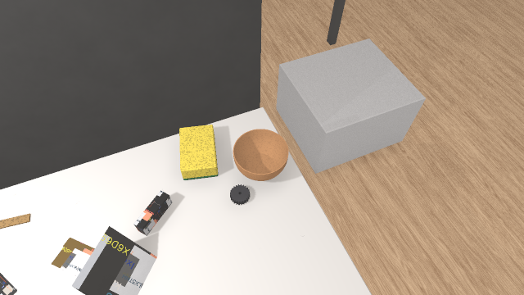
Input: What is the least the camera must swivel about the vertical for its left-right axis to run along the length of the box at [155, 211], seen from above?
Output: 62 deg
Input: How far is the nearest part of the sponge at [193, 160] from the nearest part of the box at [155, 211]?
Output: 2in
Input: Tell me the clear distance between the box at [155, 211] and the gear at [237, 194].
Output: 5in
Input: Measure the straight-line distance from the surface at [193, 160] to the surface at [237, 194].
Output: 5in
